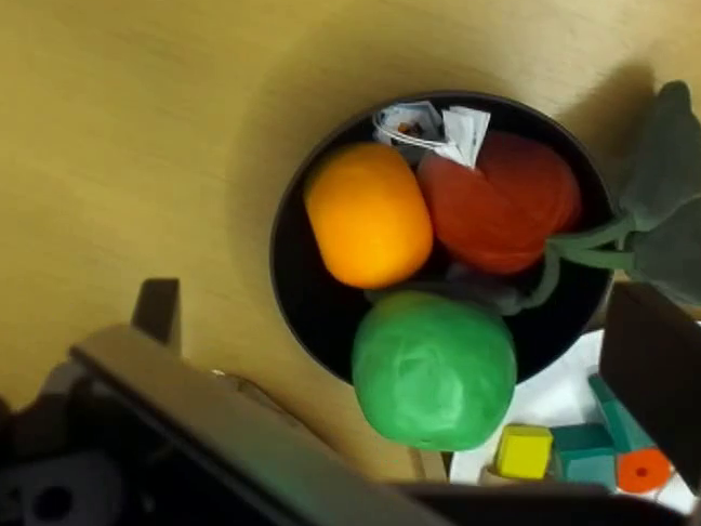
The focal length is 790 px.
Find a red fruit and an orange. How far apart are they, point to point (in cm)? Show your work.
Red fruit: at (504, 204), depth: about 37.2 cm
Orange: at (365, 204), depth: about 38.0 cm
Offset in the image plane: about 6.4 cm
Depth offset = 38.0 - 37.2 = 0.8 cm
Distance = sqrt(offset in the image plane^2 + depth offset^2) = sqrt(6.4^2 + 0.8^2) = 6.4 cm
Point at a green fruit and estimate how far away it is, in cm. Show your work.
Position in the image: (432, 344)
Edges: (354, 349), (511, 396)
Apparent size = sqrt((511 - 354)^2 + (396 - 349)^2) = 164 px
True size: about 7.3 cm
Distance = focal length * true size / apparent size = 790 * 7.3 / 164 = 35.2 cm
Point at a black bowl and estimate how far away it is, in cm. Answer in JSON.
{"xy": [326, 306], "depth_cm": 44.2}
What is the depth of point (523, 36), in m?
0.417
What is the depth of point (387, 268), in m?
0.388
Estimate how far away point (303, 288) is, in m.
0.435
